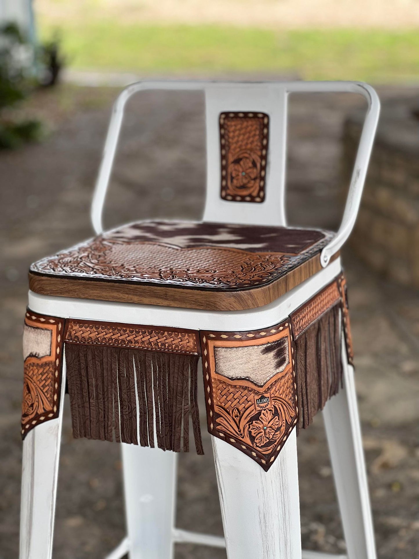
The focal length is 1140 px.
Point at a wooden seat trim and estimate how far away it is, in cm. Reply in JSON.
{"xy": [176, 292], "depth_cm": 123.2}
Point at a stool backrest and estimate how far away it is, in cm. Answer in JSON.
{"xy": [247, 150], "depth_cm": 155.8}
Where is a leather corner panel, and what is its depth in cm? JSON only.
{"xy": [251, 389], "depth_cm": 123.6}
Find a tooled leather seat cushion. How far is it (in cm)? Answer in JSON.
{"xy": [186, 256], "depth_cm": 134.4}
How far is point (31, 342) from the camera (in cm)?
130.9
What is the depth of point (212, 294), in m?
1.217
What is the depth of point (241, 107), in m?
1.550
